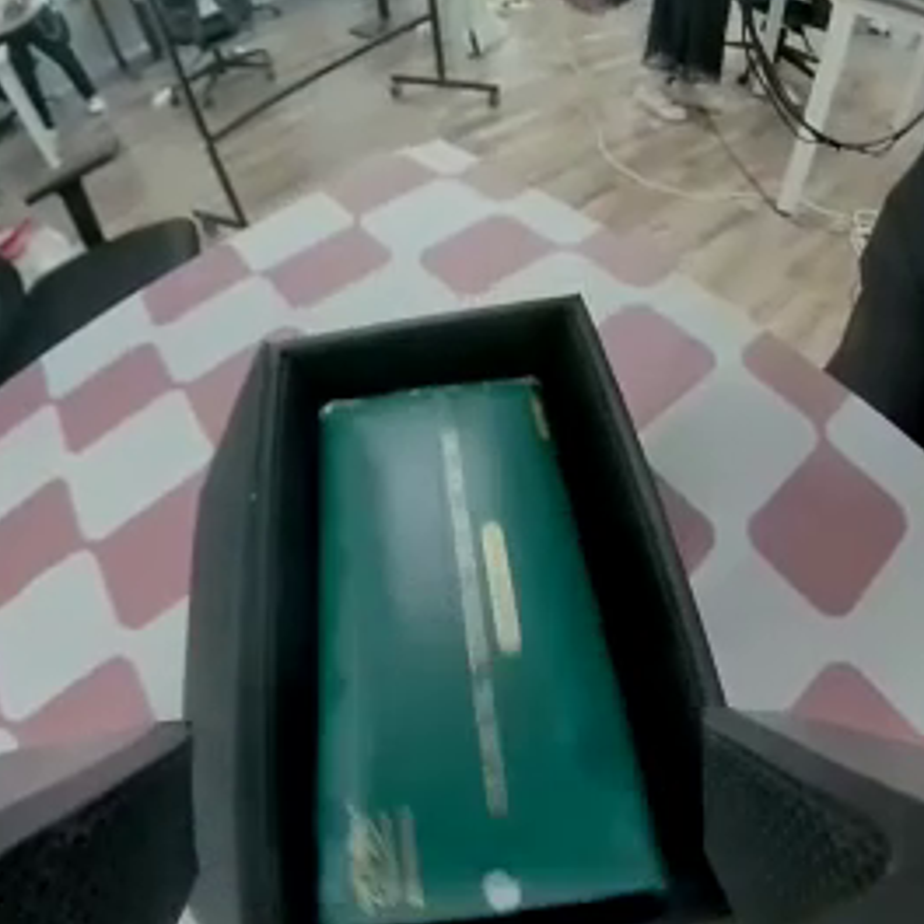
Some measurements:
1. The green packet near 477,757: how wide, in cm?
I'd estimate 7.4 cm.
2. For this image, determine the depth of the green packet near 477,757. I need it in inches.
Maybe 4.5 in.
